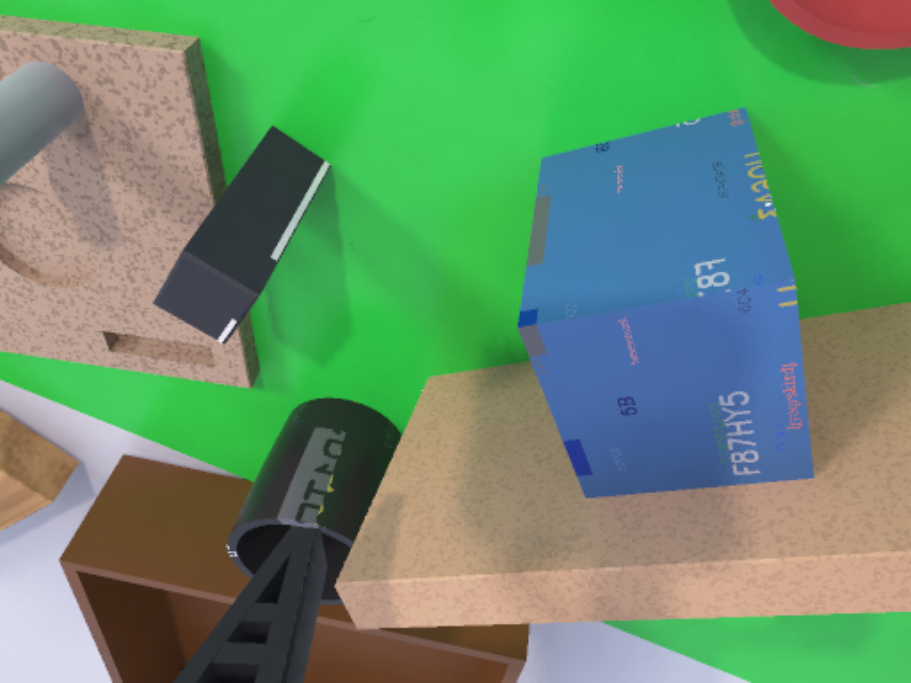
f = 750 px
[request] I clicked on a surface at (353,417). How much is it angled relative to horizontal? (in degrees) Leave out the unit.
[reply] 85
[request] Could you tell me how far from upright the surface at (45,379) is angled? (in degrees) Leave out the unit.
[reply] 90
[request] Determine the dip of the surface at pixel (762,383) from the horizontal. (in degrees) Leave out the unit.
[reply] 0
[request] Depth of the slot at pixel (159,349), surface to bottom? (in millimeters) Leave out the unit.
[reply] 6
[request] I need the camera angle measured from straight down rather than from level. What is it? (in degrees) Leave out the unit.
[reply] 43
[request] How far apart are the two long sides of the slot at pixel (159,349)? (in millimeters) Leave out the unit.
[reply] 9
